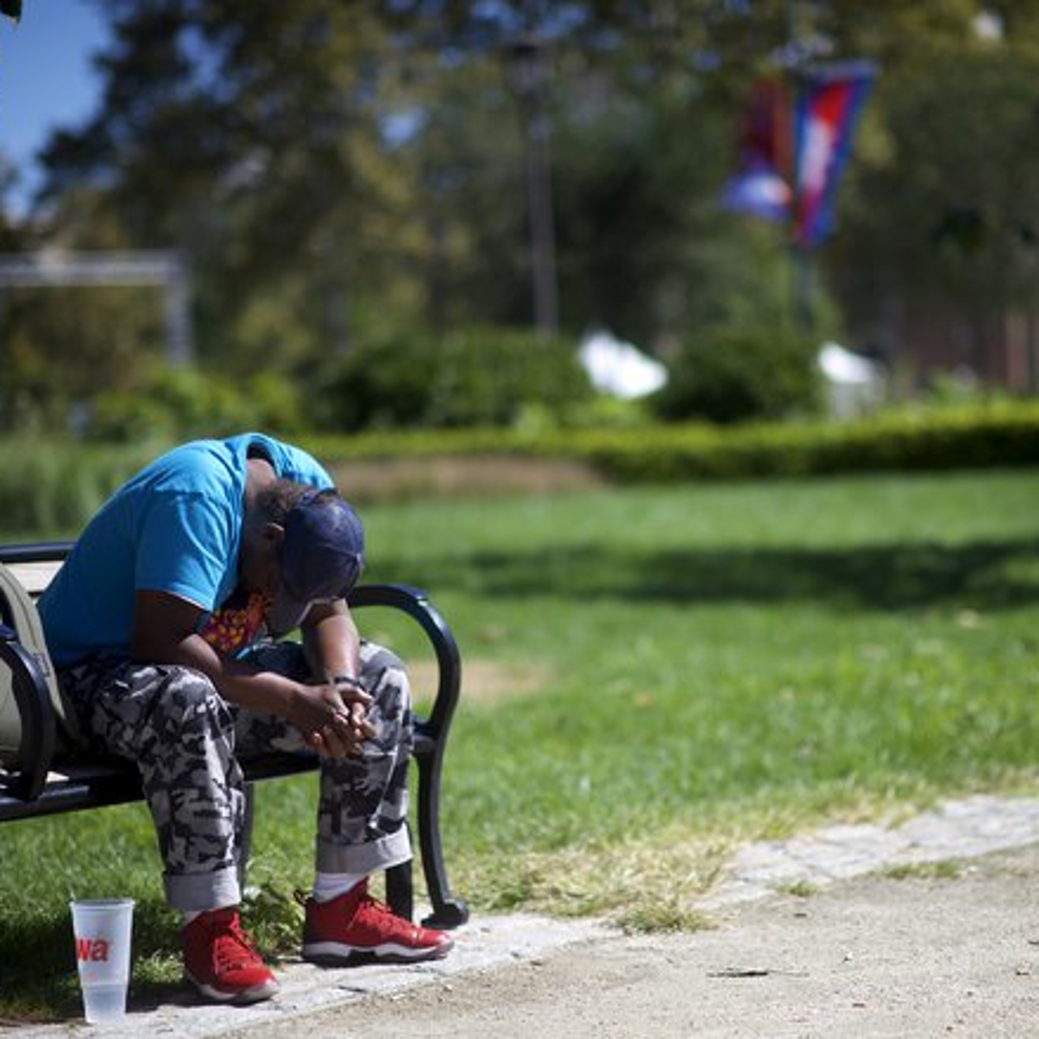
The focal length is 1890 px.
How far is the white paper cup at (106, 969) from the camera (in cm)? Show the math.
Endpoints: (102, 899), (102, 1024)
Real size ≈ 25.3 cm
Apparent size = 1024 - 899 = 125 px
Distance from the camera = focal length * real size / apparent size = 1890 * 25.3 / 125 = 382.5 cm
